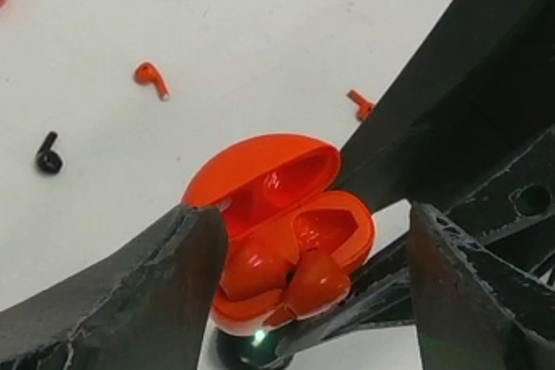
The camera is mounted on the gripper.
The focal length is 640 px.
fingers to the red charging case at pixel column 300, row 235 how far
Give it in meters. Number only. 0.02
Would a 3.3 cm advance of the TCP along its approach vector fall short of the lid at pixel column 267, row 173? Nope.
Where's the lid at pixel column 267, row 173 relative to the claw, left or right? left
